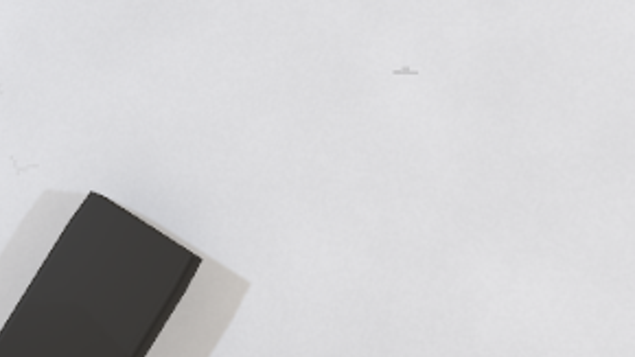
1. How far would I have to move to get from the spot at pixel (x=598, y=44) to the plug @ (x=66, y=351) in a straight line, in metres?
Around 0.097 m
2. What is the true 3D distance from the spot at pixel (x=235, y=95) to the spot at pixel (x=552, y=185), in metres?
Around 0.053 m
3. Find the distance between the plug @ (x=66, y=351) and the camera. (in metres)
Around 0.181 m
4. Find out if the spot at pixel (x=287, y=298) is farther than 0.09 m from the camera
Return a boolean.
True
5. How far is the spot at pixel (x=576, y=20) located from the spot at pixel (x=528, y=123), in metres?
Around 0.018 m
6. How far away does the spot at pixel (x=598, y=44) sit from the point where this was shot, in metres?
Around 0.190 m
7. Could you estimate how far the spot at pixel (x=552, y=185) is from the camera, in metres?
Around 0.188 m
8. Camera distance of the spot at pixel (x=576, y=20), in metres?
Around 0.191 m
